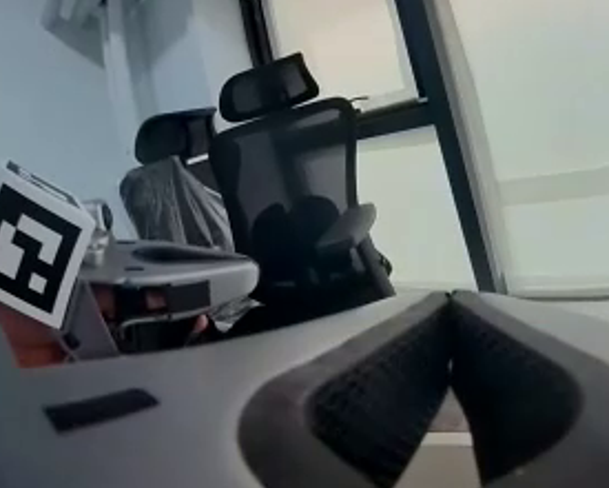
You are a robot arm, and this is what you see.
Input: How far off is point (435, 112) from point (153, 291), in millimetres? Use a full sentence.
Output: The direct distance between point (153, 291) and point (435, 112) works out to 1018 millimetres.
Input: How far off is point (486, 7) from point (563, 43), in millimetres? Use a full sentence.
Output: The direct distance between point (563, 43) and point (486, 7) works out to 288 millimetres.
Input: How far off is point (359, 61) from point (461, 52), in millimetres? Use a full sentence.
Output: The direct distance between point (461, 52) and point (359, 61) works out to 448 millimetres.
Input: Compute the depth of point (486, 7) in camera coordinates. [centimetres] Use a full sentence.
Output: The range from the camera to point (486, 7) is 76.1 centimetres.
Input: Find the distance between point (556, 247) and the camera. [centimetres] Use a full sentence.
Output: The distance from the camera to point (556, 247) is 97.9 centimetres.
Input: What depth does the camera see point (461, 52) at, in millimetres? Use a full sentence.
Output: Point (461, 52) sits 887 millimetres from the camera.
